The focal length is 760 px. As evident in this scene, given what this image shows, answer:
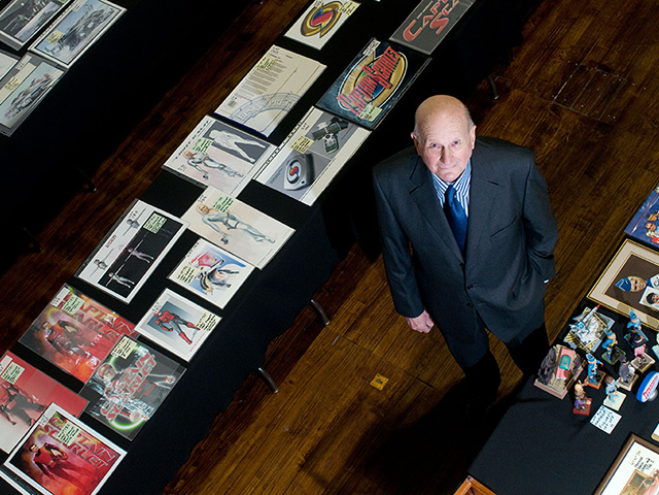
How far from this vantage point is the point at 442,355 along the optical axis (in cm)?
423

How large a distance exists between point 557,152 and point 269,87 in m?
1.84

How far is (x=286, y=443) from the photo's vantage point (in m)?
4.14

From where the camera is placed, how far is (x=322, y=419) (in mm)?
4168

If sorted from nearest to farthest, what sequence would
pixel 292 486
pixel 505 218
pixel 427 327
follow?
pixel 505 218 → pixel 427 327 → pixel 292 486

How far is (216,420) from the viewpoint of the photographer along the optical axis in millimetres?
4271

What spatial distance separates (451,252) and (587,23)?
308 cm

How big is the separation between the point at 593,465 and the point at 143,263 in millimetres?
2273

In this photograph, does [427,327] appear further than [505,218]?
Yes

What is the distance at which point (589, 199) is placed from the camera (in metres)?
4.53

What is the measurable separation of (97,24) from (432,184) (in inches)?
121

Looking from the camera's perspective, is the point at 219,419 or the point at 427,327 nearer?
the point at 427,327

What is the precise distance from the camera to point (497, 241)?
2871 millimetres

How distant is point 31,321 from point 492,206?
335cm

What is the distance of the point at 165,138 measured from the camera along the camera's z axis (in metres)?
5.47

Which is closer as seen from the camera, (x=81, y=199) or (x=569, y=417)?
(x=569, y=417)

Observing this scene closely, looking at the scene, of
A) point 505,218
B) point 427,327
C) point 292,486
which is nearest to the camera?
point 505,218

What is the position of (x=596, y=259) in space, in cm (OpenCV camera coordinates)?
(151, 7, 433)

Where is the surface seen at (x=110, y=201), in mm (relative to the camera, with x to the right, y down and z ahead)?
(-1528, -320, 5276)

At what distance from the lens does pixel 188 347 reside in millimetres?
3569

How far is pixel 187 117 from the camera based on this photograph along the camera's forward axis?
18.2 ft

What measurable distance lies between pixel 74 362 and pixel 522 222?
2199 mm

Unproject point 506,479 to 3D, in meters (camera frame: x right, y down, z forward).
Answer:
(0.65, 0.85, 2.82)
